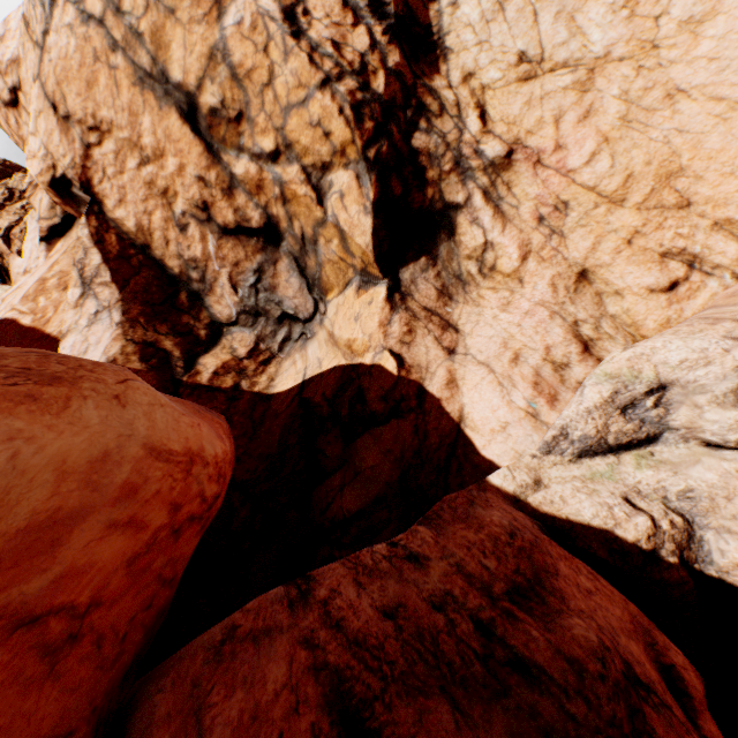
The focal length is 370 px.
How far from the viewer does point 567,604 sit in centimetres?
451

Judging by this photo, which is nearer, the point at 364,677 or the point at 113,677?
the point at 364,677

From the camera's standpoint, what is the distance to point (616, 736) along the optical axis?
3545mm

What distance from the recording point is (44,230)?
60.8 ft

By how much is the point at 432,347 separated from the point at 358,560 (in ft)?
21.7

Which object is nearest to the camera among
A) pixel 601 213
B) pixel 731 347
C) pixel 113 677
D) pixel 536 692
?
pixel 536 692

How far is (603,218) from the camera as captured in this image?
10.5 m

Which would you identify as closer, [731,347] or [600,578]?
[600,578]

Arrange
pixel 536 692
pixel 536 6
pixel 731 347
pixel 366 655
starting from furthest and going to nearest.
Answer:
pixel 536 6 → pixel 731 347 → pixel 366 655 → pixel 536 692

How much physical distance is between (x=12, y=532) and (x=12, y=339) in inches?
683

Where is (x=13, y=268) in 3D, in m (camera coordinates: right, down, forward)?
(-32.54, -9.23, 33.75)

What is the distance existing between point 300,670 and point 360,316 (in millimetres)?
9081

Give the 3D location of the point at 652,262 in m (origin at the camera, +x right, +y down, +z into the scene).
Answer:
(7.62, -2.87, 9.93)

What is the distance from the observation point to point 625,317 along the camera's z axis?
10117 mm

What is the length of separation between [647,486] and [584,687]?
4546 millimetres

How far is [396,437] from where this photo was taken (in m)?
9.43

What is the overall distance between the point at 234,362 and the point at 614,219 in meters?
13.2

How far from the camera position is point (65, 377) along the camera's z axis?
4.59 m

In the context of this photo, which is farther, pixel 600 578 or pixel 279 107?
pixel 279 107

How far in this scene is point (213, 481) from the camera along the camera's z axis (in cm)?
639

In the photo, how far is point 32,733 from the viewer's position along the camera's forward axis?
3604 mm

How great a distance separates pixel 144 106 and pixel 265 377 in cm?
1006

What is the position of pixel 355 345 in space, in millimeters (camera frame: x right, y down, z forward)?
(-427, -761, 11875)
